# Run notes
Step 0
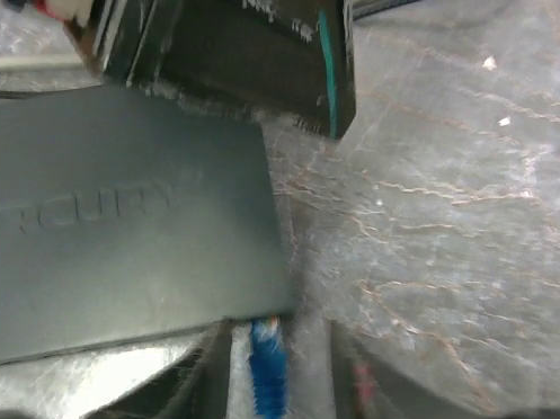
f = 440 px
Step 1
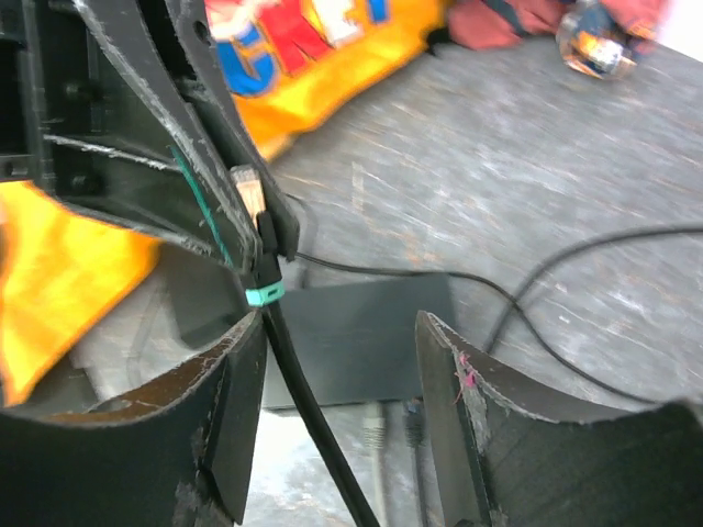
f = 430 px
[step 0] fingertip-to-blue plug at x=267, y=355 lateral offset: Left by 0.005 m.
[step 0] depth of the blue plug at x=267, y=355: 0.161 m.
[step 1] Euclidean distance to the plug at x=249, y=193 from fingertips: 0.054 m.
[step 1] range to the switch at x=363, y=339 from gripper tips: 0.200 m.
